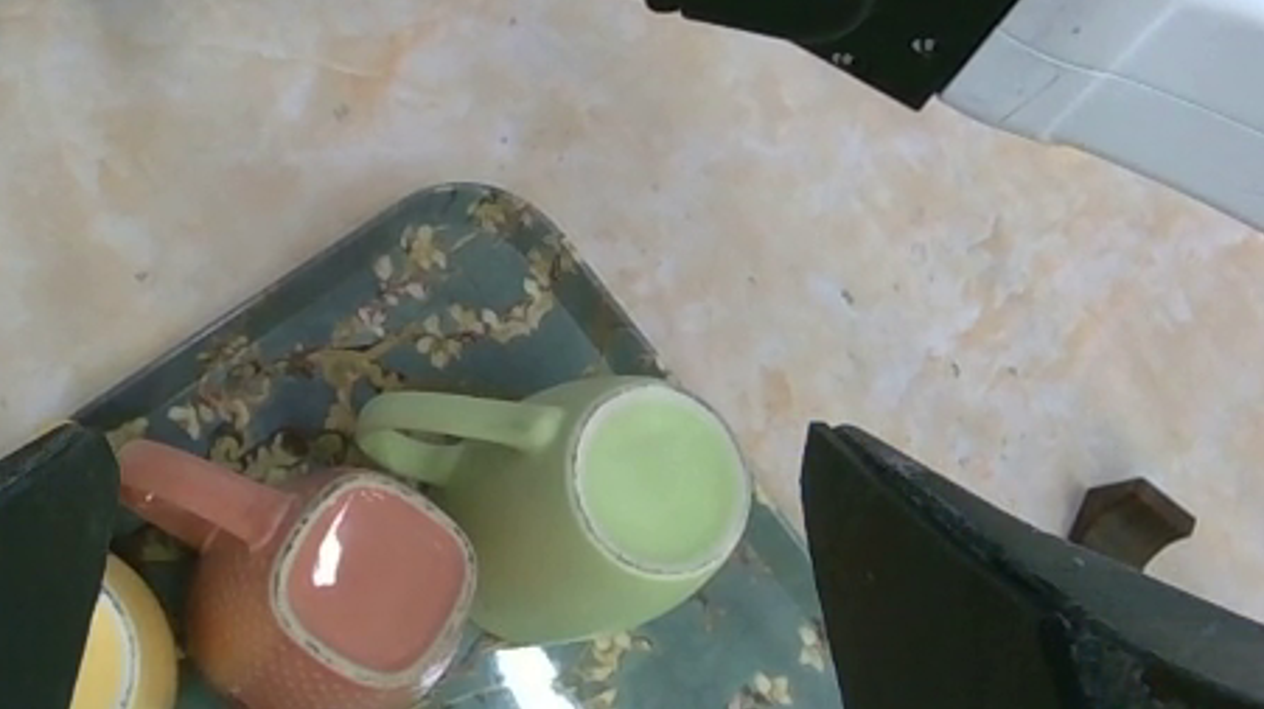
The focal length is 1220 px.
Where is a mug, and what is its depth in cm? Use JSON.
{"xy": [587, 480], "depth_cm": 33.5}
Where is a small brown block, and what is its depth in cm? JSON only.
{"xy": [1130, 522], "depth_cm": 49.0}
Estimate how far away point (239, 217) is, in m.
0.444
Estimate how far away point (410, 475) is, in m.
0.408
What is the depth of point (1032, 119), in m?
0.224
